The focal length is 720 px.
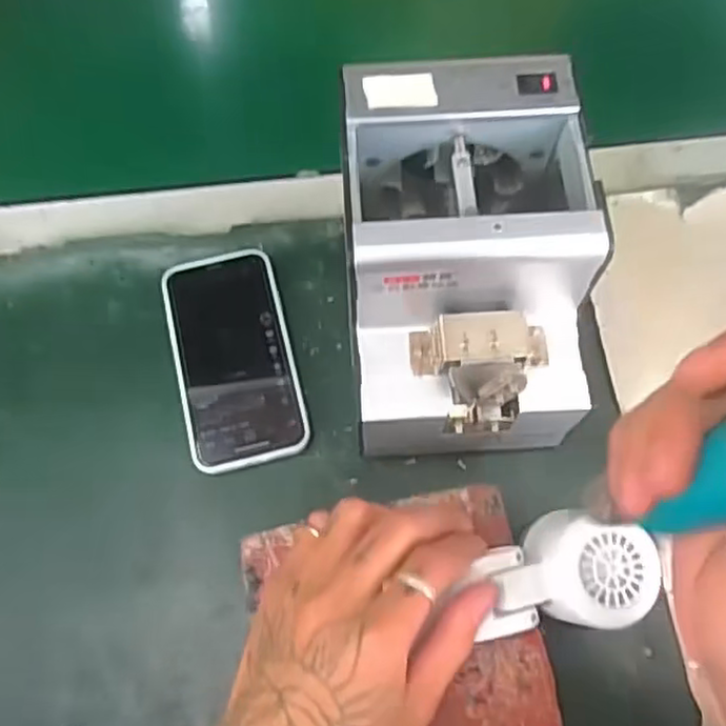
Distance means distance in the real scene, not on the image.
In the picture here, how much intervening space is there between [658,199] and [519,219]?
0.228 metres

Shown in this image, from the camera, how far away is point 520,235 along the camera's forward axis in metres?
0.342

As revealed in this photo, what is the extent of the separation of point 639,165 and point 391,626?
394 millimetres

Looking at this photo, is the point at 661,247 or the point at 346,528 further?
the point at 661,247

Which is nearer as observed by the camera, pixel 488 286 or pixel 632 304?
pixel 488 286

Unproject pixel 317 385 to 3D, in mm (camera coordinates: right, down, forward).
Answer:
(-30, 15, 468)

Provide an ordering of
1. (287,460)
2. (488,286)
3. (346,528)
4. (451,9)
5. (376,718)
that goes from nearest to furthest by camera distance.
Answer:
(376,718)
(346,528)
(488,286)
(287,460)
(451,9)

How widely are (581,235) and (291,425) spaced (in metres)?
0.209

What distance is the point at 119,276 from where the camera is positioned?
1.636 feet

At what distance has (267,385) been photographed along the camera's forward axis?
459 millimetres

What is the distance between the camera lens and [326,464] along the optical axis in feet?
1.465

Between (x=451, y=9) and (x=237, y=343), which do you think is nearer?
(x=237, y=343)

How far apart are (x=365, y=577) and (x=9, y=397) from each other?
286 mm

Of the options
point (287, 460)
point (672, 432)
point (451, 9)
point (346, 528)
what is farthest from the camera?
point (451, 9)

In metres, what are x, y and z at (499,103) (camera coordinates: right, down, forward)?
(0.071, -0.135, 0.374)

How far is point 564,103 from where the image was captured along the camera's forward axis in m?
0.372

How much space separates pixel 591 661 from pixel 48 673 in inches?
11.93

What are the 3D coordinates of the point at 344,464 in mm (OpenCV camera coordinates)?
(-11, 63, 447)

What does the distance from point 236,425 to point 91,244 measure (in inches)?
6.84

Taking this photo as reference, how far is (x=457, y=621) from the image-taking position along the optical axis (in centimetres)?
33.1

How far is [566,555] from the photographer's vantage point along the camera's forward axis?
360 millimetres

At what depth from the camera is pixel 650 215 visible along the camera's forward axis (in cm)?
51.8

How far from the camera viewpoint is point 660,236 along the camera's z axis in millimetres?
517
